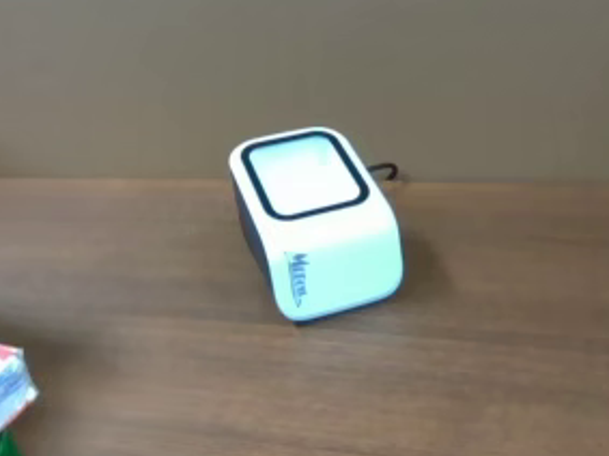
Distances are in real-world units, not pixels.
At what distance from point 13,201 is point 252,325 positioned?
1.172 ft

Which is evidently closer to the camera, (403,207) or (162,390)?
(162,390)

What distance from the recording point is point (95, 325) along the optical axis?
1.569 feet

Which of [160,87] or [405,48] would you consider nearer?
[405,48]

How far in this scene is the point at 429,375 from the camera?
1.300ft

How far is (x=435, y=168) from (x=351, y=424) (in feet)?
1.04

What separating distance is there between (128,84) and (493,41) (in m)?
0.34

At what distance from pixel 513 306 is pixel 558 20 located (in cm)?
24.2

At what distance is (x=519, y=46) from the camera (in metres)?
0.55

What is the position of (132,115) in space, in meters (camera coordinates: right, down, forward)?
(-0.167, -0.110, 0.678)

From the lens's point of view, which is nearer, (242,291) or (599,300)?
(599,300)

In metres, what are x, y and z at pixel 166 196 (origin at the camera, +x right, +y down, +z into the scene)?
(-0.129, -0.030, 0.659)

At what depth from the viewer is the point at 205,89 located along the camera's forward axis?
645 millimetres

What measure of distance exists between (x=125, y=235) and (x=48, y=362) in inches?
6.74

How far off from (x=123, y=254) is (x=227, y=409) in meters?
0.22

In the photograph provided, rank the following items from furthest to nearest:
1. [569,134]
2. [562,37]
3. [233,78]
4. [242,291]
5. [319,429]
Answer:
1. [233,78]
2. [569,134]
3. [562,37]
4. [242,291]
5. [319,429]

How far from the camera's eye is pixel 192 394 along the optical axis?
40.3 cm

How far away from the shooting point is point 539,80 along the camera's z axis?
56.5 centimetres

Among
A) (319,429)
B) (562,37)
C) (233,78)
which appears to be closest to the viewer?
(319,429)

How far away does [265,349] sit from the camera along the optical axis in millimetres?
433

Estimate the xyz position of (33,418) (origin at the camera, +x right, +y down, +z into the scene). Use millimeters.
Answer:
(-152, 107, 399)

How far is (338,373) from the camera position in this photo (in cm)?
40.7

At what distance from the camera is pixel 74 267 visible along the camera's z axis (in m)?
0.56
